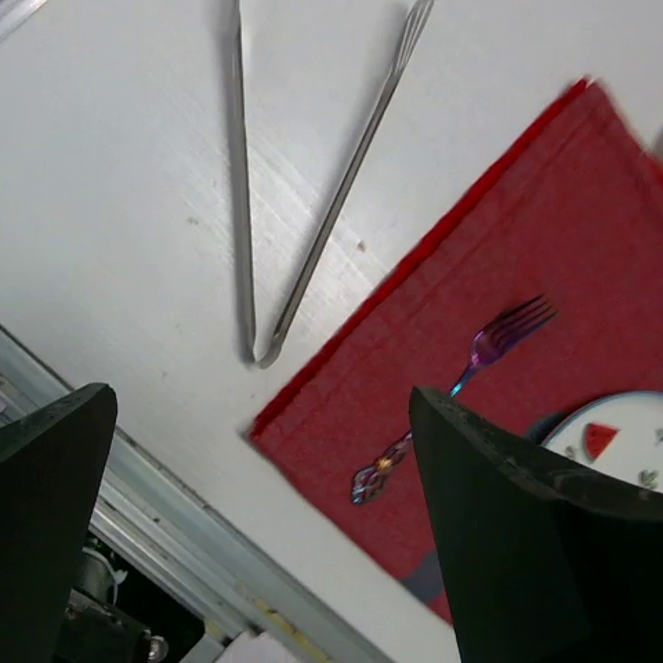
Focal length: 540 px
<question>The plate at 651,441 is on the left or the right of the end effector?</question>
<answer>Right</answer>
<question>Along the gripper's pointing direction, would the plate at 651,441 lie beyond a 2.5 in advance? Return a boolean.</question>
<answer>True</answer>
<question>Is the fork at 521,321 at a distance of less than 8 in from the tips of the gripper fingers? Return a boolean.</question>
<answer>False</answer>
